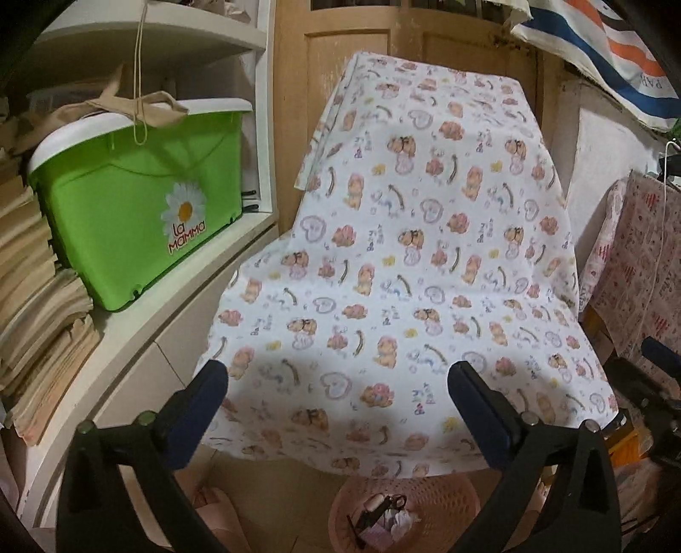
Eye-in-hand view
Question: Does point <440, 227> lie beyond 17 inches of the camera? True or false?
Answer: False.

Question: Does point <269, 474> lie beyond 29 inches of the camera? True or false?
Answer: False.

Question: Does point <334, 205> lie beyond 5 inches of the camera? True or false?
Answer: True.

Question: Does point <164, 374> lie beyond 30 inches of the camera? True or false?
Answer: False.

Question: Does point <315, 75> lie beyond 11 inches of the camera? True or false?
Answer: True.

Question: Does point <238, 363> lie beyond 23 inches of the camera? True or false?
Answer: False.

